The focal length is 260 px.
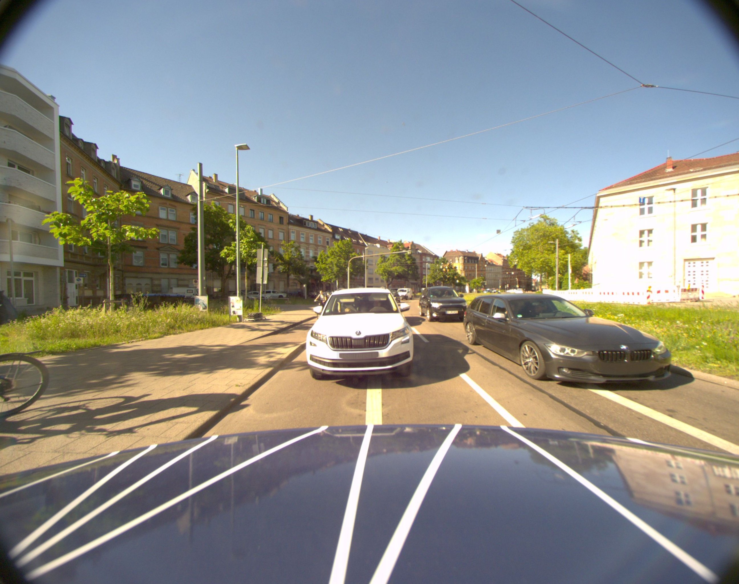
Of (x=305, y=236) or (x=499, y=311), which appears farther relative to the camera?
(x=305, y=236)

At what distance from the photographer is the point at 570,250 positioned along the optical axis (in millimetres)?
53582

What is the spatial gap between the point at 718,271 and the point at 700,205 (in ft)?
23.6

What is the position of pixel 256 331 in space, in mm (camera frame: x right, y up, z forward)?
(-4730, -1502, 10733)

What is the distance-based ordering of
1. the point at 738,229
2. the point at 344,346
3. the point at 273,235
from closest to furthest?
the point at 344,346
the point at 738,229
the point at 273,235

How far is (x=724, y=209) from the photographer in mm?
25004

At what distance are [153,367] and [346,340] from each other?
15.0ft

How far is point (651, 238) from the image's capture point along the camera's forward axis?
28.2 meters

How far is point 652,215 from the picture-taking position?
91.8 ft

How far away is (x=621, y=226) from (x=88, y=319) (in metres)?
44.5

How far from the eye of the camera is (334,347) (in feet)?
13.0

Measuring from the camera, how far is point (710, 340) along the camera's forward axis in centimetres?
606

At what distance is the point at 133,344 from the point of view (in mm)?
7500

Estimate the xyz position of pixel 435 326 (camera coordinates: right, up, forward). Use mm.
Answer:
(2830, -1398, 11413)

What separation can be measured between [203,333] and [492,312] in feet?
32.4

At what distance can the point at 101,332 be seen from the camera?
787cm

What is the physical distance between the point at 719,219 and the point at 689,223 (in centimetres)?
187

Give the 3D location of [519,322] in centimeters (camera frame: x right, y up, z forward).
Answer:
(340, -63, 597)

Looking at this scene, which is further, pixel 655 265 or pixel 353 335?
pixel 655 265

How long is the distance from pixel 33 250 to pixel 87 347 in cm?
2477

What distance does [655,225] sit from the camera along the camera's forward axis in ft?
91.5

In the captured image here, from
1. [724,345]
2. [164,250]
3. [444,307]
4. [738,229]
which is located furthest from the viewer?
[164,250]
